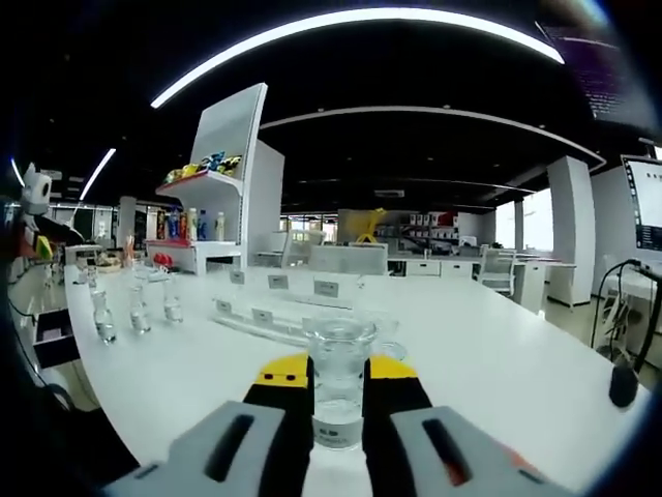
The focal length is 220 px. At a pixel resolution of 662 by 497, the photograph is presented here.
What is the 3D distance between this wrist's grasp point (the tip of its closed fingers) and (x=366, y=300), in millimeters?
567

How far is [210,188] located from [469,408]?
58.41 inches

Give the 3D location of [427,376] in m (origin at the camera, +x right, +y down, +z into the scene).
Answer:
(0.127, 0.184, 0.260)

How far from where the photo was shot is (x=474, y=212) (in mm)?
5086

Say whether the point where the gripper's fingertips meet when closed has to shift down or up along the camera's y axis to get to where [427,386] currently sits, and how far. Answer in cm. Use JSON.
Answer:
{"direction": "down", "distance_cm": 12.9}

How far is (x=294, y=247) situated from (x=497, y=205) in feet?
18.146

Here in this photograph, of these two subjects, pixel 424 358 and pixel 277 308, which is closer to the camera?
pixel 424 358

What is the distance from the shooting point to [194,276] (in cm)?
86.4

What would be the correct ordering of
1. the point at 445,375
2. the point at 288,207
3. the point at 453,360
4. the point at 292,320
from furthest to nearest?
the point at 288,207
the point at 292,320
the point at 453,360
the point at 445,375

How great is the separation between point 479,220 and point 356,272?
5125mm

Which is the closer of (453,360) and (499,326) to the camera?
(453,360)

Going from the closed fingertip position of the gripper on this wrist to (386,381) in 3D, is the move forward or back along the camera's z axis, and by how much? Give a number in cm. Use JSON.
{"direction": "back", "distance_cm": 4.7}

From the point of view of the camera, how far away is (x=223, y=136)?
50.21 inches

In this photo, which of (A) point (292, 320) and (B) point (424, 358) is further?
(A) point (292, 320)

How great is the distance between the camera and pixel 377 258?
4.145 feet

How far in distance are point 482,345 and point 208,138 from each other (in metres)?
1.970

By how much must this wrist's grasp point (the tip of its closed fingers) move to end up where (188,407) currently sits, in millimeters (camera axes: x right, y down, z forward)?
(-183, 124, 25)

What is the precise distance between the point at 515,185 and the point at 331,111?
4.756m

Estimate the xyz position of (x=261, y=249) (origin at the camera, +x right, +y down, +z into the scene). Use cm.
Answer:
(-127.4, -0.9, 336.7)

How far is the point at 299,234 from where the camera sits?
1.667 meters

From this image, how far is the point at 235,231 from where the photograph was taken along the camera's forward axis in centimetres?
122.4

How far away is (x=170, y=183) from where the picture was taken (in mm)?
1047

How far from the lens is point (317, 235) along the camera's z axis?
72.67 inches

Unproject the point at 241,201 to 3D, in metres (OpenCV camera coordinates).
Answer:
(-0.602, -0.294, 1.216)

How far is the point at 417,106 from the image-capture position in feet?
7.416

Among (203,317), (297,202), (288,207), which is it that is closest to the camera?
(203,317)

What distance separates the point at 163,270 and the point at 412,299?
103.0 cm
